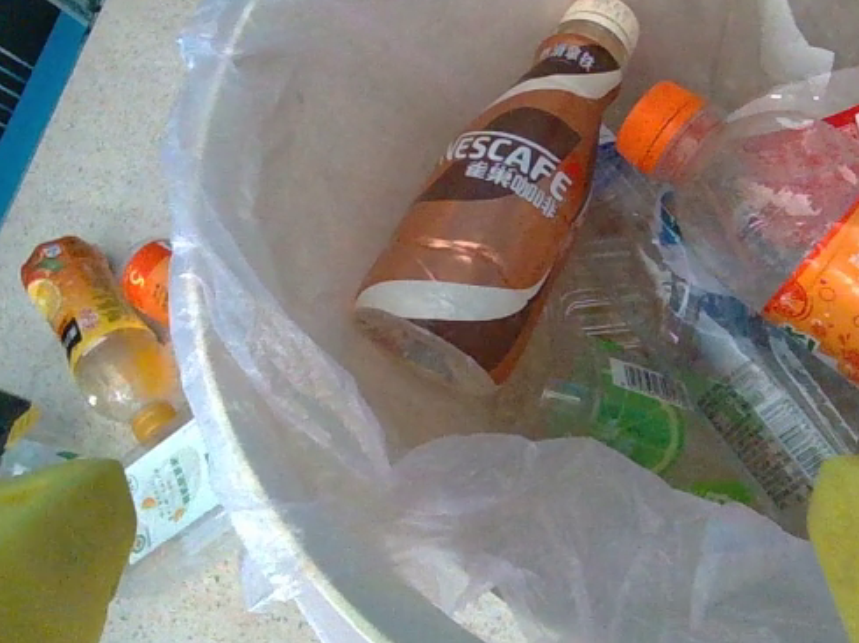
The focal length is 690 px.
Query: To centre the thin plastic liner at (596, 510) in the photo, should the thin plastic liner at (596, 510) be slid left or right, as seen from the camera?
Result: Left
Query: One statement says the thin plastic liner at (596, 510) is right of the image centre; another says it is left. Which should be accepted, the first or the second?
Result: The first
